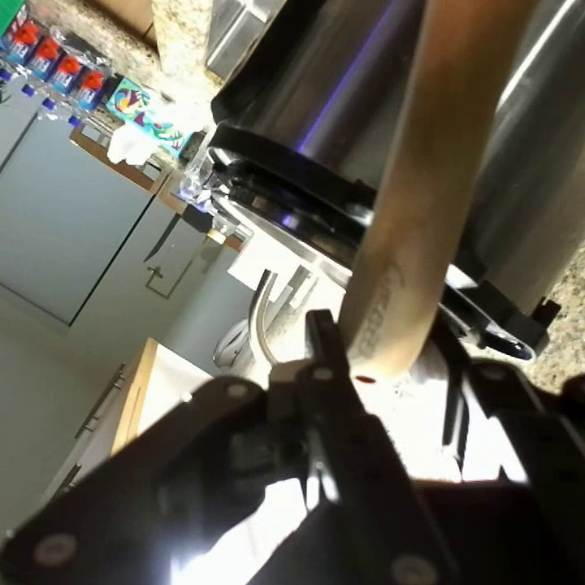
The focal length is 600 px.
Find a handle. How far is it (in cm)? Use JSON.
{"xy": [430, 186], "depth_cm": 13.9}
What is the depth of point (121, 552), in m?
0.084
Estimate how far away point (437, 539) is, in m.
0.073
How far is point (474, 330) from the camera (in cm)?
34.0
